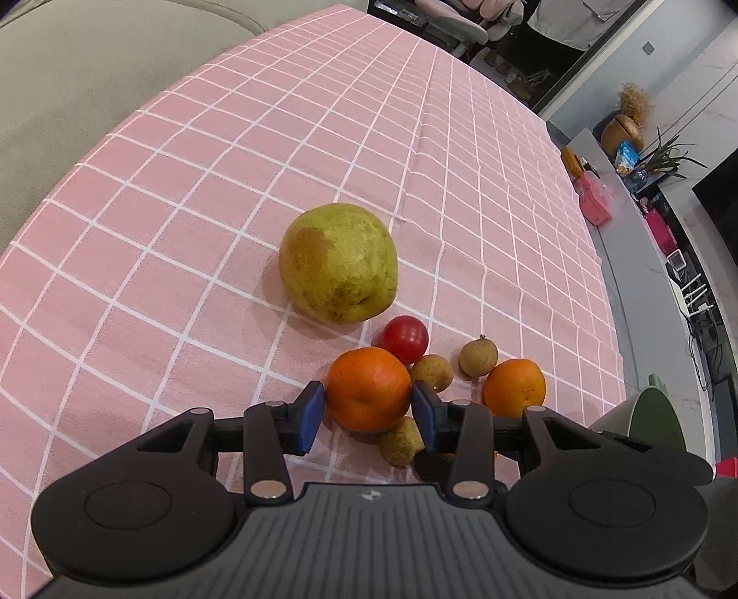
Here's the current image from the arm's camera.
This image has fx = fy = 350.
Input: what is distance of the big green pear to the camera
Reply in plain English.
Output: The z-distance from the camera to the big green pear is 6.1 in.
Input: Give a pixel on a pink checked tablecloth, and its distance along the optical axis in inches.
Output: (184, 230), 7.3 in
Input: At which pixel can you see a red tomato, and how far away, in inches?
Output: (405, 338), 7.7 in
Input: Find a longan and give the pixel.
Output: (401, 441)
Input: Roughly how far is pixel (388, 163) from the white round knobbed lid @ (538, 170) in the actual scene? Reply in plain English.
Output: This image doesn't seem to have a white round knobbed lid in it.
